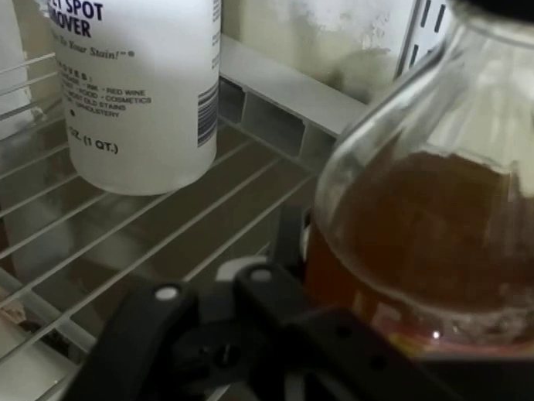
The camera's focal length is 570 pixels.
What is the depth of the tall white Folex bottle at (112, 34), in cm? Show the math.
Real size ~ 7.5 cm
Endpoints: (52, 34), (219, 34)
Size in the image = 219 - 52 = 167 px
Depth = focal length * real size / size in the image = 570 * 7.5 / 167 = 25.6 cm
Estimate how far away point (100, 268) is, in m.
0.274
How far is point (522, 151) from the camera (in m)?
0.121
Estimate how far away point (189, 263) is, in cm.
28.5
